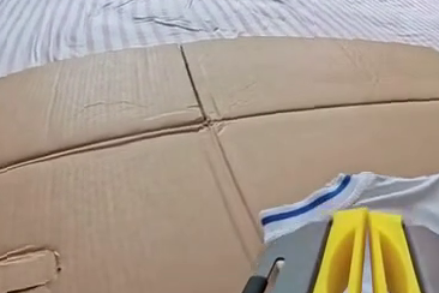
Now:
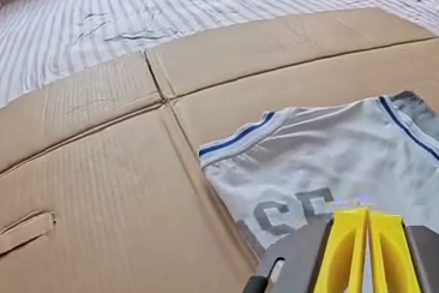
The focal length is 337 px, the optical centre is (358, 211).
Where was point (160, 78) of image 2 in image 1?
[200, 87]
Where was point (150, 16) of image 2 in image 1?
[188, 1]
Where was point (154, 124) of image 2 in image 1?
[193, 152]
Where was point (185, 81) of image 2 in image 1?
[230, 99]
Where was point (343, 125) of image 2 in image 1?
[423, 204]
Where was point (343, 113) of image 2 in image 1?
[424, 189]
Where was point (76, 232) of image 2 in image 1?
[88, 292]
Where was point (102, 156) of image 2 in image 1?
[124, 184]
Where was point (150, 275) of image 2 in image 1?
out of view
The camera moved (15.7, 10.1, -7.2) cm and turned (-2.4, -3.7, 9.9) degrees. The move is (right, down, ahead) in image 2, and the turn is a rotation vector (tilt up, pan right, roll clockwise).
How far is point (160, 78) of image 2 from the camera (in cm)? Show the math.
Same point in image 1: (200, 87)
Lens distortion: too large to triangulate
Depth ≈ 68.7 cm
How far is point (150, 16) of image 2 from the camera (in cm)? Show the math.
Same point in image 1: (188, 1)
Lens distortion: too large to triangulate
Depth ≈ 104.3 cm
